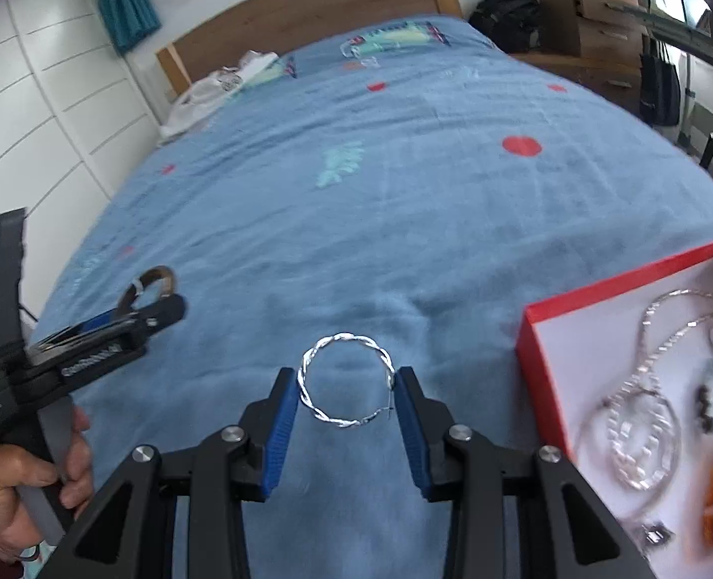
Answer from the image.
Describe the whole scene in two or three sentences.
A gripper with two black jaws and blue pads holds a twisted silver ring-shaped piece above a blue cloth with red dots. An open box with a red rim holds jewellery on the right, and a hand holds another black gripper device on the left. Behind them are a wooden headboard, pale panelled doors and some wooden drawers.
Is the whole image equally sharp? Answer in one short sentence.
No, some parts look soft or blurry, such as the left edge.
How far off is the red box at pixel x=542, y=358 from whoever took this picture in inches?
4 inches
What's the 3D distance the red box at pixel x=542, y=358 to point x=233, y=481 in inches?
5 inches
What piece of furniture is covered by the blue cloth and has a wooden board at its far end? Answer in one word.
Bed
